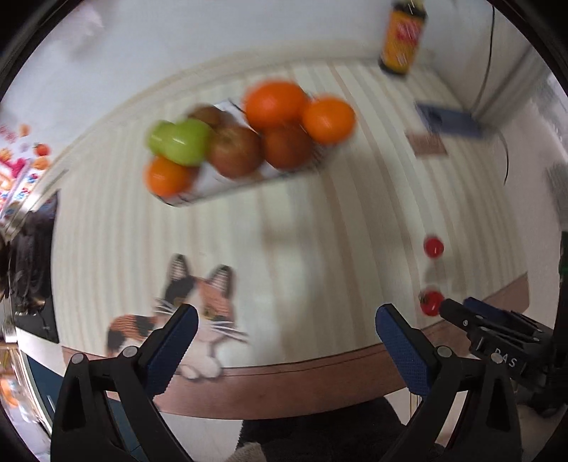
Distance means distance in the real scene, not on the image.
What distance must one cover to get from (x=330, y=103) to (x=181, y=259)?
0.844 feet

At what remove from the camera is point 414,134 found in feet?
0.875

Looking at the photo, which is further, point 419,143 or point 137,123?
point 137,123

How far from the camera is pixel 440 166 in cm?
25.3

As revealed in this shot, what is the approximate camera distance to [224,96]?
1.019ft

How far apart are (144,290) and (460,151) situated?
0.539 meters

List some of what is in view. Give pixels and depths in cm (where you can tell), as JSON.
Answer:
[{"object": "printed cat", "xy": [201, 311]}, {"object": "white tray", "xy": [227, 185], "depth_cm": 26.1}, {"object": "brown card", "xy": [428, 144], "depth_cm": 26.2}, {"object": "orange label", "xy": [403, 36]}, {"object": "green apple", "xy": [179, 140], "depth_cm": 19.5}]

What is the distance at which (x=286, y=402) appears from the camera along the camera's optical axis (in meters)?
0.211

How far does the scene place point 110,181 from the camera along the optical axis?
301 mm

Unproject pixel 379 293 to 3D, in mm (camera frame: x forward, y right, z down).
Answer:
(229, 107, 60)

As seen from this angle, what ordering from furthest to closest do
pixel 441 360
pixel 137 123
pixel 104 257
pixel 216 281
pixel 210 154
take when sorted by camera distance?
pixel 137 123
pixel 104 257
pixel 216 281
pixel 210 154
pixel 441 360

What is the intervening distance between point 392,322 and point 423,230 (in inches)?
7.90

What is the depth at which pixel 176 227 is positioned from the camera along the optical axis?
26.6 cm

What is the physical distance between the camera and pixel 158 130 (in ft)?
0.738

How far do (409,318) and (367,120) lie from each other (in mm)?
280

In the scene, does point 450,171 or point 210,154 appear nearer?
point 210,154

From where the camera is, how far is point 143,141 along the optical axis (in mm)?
310

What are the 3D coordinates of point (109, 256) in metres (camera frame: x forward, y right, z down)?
(0.270, -0.287, 0.025)
